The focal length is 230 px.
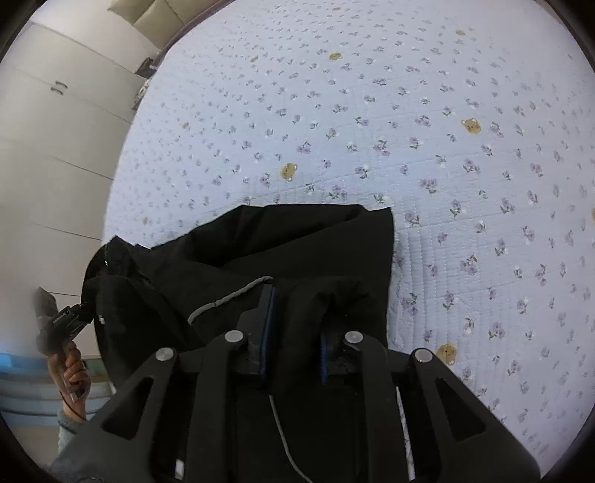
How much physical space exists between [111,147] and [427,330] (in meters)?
1.783

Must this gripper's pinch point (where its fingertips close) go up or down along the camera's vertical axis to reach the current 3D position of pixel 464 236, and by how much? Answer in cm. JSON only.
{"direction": "up", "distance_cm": 4.0}

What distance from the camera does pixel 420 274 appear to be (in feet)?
0.572

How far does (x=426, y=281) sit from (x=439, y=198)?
2.96 inches

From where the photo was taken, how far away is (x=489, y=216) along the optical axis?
149 mm

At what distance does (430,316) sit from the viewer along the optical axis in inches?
6.45

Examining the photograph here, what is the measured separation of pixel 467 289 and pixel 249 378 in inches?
7.24

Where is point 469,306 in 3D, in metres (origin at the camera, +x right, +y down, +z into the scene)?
(0.148, 0.057, 0.148)

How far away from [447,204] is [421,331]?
0.114 meters

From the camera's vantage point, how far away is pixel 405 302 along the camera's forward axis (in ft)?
0.579

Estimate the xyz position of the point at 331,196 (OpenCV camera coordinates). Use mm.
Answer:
(36, -43, 220)

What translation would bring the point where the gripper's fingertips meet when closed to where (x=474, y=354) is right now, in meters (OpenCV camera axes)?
(0.156, 0.064, 0.007)

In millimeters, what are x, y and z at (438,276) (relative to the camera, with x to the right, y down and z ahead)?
(122, 31, 167)

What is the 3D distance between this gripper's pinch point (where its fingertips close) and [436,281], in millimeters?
125

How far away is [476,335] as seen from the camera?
0.139 meters

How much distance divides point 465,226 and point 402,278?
7.5 centimetres

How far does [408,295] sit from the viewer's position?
17.6 cm

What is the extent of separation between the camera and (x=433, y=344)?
15.7cm

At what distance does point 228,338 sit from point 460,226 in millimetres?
196

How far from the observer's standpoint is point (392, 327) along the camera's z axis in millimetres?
176

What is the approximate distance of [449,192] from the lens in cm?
17.0
